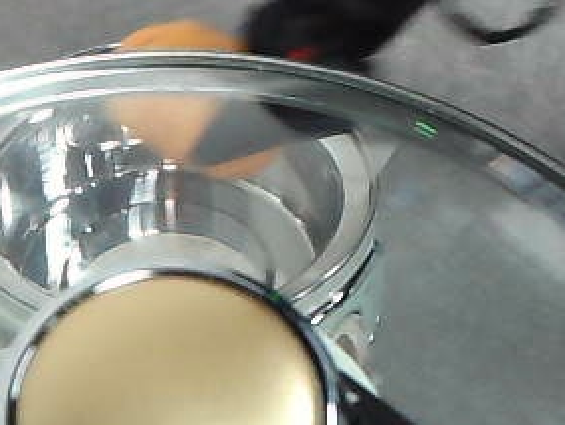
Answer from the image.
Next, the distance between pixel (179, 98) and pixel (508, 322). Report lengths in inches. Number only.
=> 16.2
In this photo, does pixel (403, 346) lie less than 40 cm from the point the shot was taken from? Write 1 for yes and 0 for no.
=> 0
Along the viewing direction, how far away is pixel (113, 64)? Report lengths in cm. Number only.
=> 23.5
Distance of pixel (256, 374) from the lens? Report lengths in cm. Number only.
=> 10.5
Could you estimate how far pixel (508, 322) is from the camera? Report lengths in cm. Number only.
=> 60.3
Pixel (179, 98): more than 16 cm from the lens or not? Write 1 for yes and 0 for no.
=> 1
